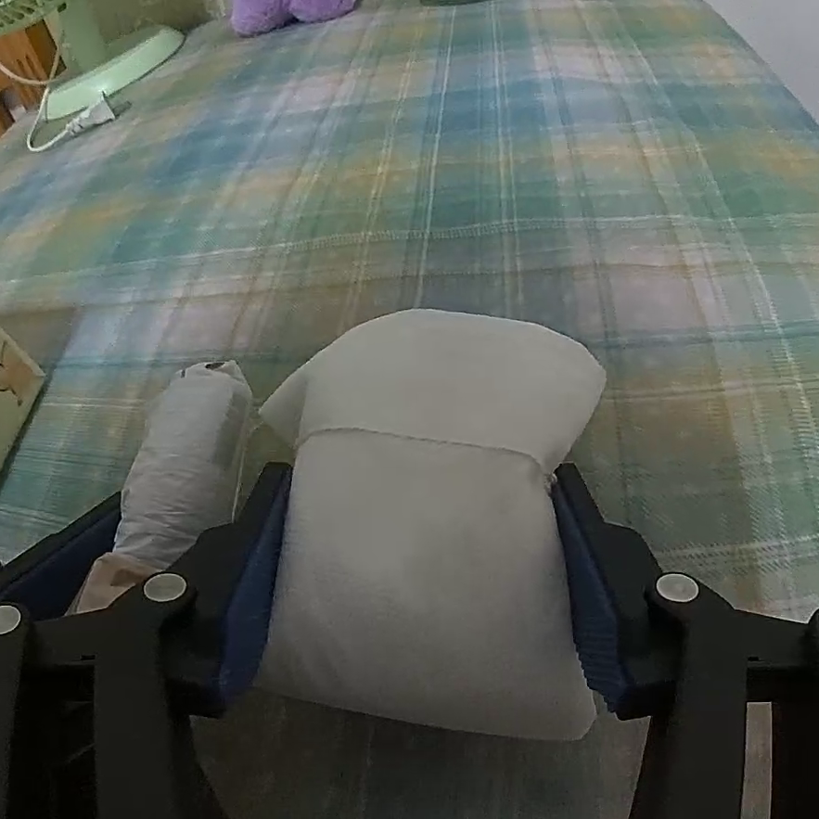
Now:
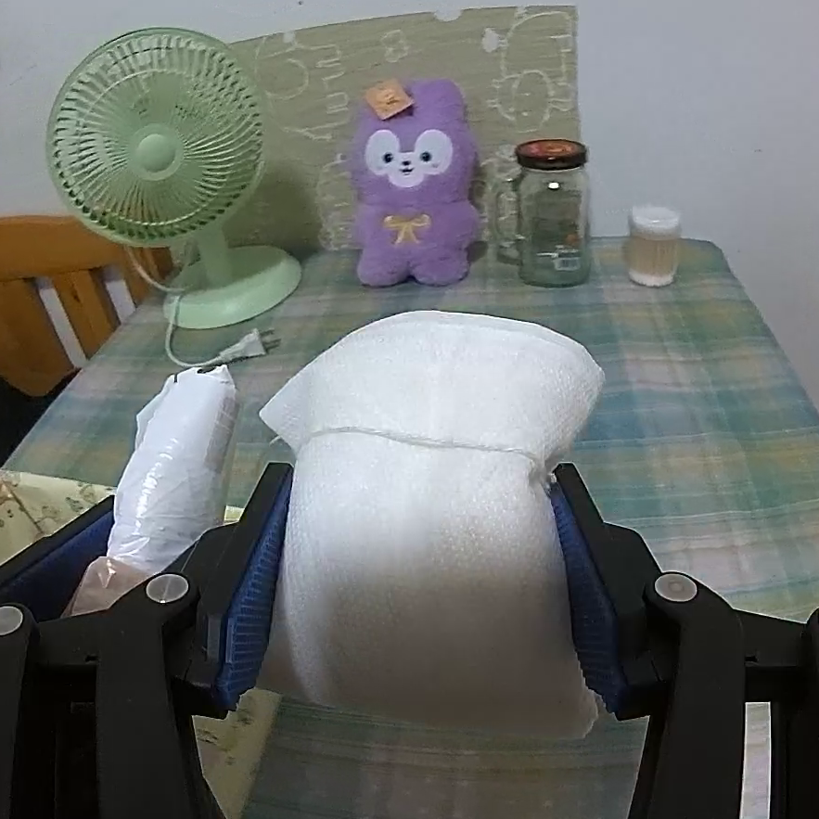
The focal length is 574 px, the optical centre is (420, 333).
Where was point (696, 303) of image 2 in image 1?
[641, 8]
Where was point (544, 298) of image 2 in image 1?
[444, 14]
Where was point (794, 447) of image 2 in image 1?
[782, 148]
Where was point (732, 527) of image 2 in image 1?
[681, 237]
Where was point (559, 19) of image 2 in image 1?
out of view
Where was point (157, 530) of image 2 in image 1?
moved
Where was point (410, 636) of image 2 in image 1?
moved
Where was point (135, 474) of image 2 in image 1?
moved
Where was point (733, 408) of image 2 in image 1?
[686, 100]
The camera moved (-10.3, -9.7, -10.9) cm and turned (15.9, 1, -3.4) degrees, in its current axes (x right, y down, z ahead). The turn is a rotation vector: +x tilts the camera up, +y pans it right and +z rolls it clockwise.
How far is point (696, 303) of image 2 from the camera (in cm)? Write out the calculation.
In image 1: (641, 8)
Lens distortion: too large to triangulate
Depth by eye ≈ 52.6 cm
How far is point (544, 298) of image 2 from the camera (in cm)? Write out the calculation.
In image 1: (444, 14)
Lens distortion: too large to triangulate
Depth by eye ≈ 56.6 cm
